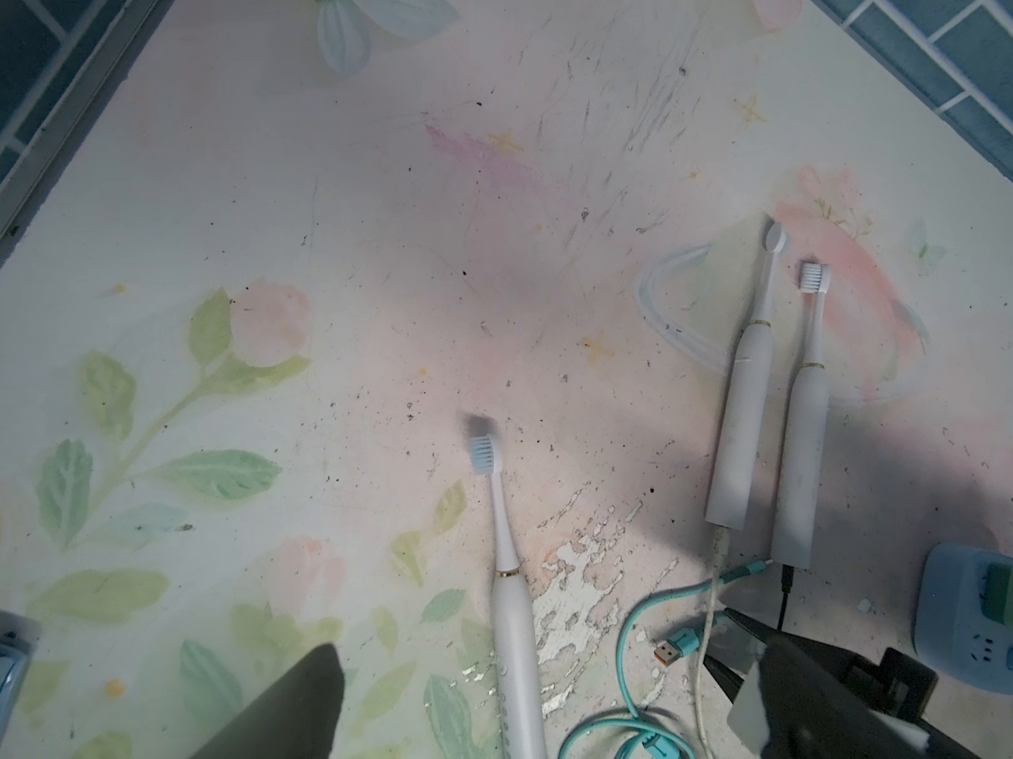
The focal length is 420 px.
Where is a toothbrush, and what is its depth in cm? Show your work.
Location: (756, 346)
Edge pixels: (723, 525), (779, 223)
Span in pixels = sqrt((779 - 723)^2 + (525 - 223)^2) = 307 px
Real span: about 21.7 cm
Depth = focal length * real span / span in pixels = 420 * 21.7 / 307 = 29.7 cm
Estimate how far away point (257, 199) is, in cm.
23.8
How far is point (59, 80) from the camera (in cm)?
22.0
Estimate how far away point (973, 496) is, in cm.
36.7
